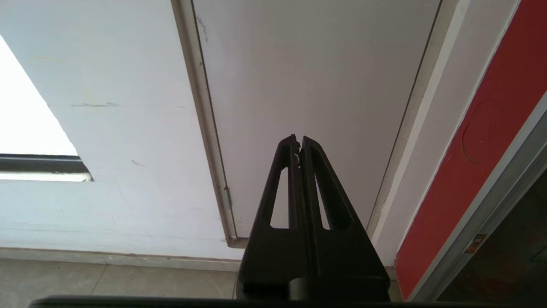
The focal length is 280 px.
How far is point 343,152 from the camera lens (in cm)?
77.8

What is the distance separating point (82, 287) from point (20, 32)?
39.68 inches

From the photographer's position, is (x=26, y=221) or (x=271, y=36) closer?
(x=271, y=36)

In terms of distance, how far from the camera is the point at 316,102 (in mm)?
684

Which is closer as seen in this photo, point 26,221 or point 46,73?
point 46,73

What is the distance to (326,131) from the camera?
73.9 centimetres

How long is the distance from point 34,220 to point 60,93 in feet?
2.355

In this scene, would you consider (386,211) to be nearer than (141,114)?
No

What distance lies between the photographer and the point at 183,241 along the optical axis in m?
1.085

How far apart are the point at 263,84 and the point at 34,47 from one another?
0.513m

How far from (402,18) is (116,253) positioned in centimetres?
133.3

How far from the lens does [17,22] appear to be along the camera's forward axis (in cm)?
57.7

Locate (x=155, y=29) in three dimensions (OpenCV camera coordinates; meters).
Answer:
(-0.246, -0.261, 0.568)

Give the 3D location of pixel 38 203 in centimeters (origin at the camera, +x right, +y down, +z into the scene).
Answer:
(-86.6, 17.4, 100.4)

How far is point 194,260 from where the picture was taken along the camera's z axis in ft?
3.740

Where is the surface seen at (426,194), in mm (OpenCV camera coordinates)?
(442, 113, 803)

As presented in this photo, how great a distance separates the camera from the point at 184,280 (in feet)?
3.726

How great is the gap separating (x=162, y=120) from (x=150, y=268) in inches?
30.72

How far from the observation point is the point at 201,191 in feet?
2.897

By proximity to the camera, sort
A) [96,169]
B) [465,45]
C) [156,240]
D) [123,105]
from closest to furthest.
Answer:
[465,45]
[123,105]
[96,169]
[156,240]

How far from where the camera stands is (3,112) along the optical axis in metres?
0.819

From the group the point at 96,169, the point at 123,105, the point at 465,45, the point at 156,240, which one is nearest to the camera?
the point at 465,45

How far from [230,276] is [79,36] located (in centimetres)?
96.4
